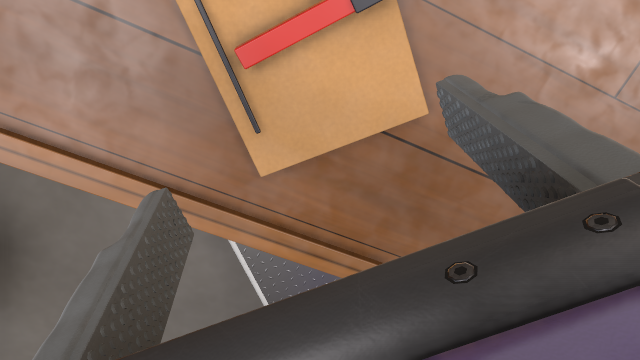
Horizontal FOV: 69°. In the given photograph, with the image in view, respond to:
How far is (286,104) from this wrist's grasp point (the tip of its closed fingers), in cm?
31.8

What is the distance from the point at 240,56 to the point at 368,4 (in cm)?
13.1

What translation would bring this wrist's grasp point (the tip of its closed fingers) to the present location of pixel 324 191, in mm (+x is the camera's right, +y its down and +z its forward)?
(10, 21, 363)

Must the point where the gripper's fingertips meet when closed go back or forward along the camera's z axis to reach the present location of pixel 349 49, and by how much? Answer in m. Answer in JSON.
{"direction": "forward", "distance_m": 0.289}

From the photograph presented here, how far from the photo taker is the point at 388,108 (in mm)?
503

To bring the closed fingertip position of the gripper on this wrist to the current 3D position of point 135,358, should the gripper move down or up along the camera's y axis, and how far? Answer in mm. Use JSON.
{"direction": "down", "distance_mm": 37}

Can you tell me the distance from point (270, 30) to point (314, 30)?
0.04 metres

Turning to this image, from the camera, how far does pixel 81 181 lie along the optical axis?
508 millimetres

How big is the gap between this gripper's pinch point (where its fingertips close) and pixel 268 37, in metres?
0.29

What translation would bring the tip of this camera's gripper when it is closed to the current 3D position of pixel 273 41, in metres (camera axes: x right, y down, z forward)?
(-0.040, -0.126, 0.263)

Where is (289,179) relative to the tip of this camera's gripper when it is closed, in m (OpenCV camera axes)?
(-0.031, 0.007, 0.354)

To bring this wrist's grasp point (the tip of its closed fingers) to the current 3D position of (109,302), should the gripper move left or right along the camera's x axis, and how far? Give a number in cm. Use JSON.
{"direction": "left", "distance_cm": 5.0}

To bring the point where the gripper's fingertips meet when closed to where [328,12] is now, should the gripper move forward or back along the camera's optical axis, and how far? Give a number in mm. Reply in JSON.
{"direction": "forward", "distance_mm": 255}

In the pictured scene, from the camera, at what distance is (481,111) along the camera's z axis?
0.455 feet

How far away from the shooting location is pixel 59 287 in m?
1.52

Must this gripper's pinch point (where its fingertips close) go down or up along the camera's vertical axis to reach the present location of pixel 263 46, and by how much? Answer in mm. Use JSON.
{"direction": "up", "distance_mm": 121}

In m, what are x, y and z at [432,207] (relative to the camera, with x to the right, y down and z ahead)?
(0.137, 0.033, 0.568)

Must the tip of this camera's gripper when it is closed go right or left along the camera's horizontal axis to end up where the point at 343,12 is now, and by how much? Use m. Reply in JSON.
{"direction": "right", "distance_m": 0.027}

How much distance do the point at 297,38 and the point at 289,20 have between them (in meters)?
0.02

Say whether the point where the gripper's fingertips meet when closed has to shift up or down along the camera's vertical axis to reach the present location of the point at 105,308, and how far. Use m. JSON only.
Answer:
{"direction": "down", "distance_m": 0.040}
